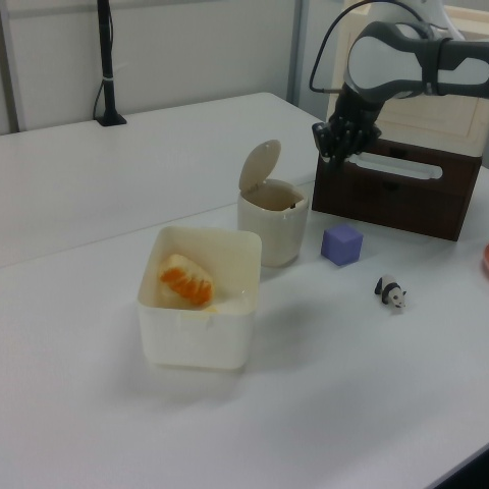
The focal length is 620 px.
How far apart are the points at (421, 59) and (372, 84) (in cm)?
8.0
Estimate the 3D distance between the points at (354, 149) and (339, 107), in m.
0.100
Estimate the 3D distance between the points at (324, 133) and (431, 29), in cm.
25.4
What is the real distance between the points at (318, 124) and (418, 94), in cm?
21.3
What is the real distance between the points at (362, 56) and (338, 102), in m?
0.203
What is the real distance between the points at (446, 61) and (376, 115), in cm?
28.1
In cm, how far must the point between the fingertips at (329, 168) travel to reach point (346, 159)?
3.8
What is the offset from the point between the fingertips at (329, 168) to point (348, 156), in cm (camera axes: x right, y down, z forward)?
3.2, -1.8, -2.6
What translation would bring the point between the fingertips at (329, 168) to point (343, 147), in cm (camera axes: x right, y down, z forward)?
2.4, -3.5, -2.0
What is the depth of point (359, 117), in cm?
100.0
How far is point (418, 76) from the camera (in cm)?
76.5
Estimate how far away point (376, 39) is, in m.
0.798
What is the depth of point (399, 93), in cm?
82.9
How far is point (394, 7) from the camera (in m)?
0.873
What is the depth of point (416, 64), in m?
0.762
